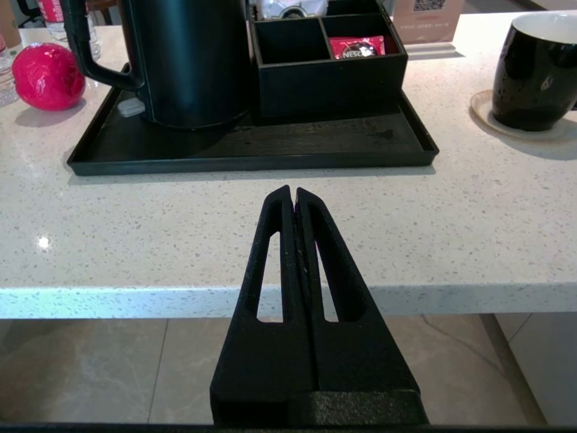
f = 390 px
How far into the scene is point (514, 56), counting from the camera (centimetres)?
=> around 40.1 centimetres
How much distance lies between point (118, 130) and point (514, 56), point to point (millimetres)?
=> around 420 millimetres
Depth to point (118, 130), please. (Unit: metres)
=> around 0.431 metres
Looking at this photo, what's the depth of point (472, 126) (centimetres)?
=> around 45.0 centimetres
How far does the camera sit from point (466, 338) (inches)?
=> around 46.4 inches
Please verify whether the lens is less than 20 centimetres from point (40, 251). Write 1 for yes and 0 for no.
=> 0
